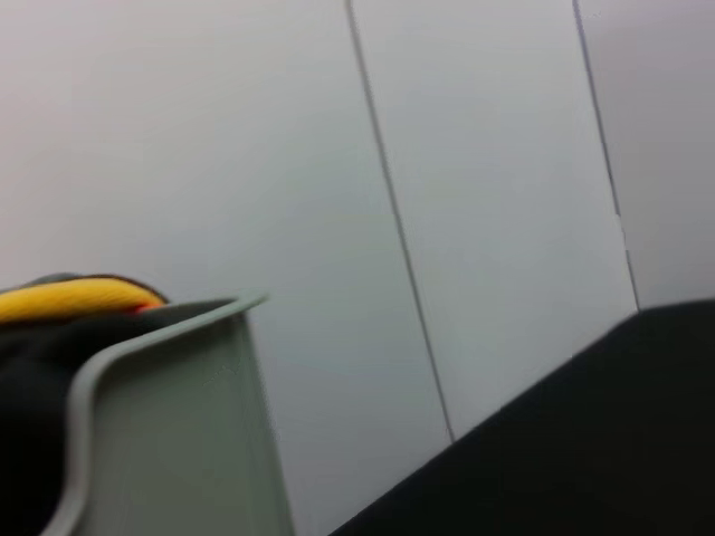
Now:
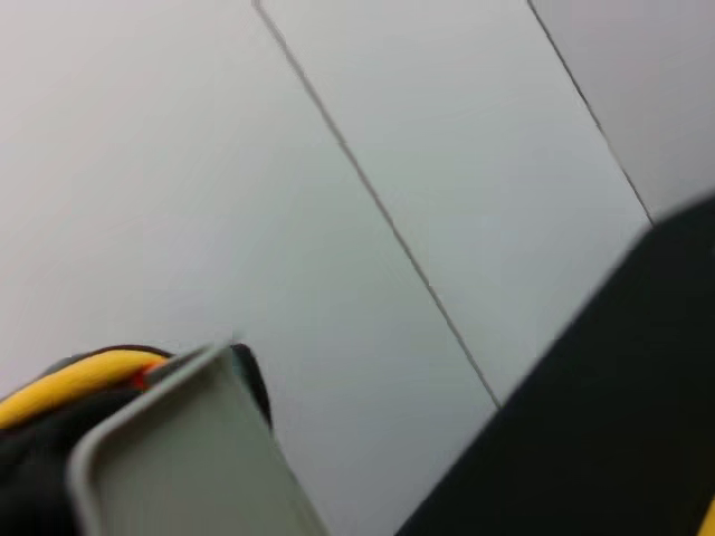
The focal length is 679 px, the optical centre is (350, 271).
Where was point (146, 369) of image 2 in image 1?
[143, 306]
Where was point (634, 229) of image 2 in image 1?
[621, 315]
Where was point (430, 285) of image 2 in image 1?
[421, 307]
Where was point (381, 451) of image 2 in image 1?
[329, 454]
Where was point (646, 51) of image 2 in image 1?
[684, 148]
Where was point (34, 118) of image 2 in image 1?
[93, 27]
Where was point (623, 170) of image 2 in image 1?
[629, 253]
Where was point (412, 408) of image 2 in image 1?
[370, 421]
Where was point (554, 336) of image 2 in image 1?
[521, 391]
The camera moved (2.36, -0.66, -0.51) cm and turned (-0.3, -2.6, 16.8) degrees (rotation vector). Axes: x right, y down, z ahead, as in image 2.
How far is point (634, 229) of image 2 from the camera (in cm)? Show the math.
Same point in image 1: (621, 315)
Lens distortion: small
Without the rotation = (621, 315) rotated by (0.3, 2.6, -16.8) degrees = (658, 226)
Disparity in x = 658 - 634 = 24 px
Pixels from centre = 658 - 350 = 308 px
Depth = (focal length * move right - pixels from centre * move ahead) / disparity = (679 * 2.36 - 308 * (-0.51)) / 24 = (1602.44 - (-157.08)) / 24 = 1759.52 / 24 = 73.3 cm
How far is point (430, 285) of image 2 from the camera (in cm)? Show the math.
Same point in image 1: (421, 307)
Lens distortion: small
Without the rotation = (421, 307) rotated by (0.3, 2.6, -16.8) degrees = (459, 277)
Disparity in x = 459 - 430 = 29 px
Pixels from centre = 459 - 350 = 109 px
Depth = (focal length * move right - pixels from centre * move ahead) / disparity = (679 * 2.36 - 109 * (-0.51)) / 29 = (1602.44 - (-55.59)) / 29 = 1658.03 / 29 = 57.2 cm
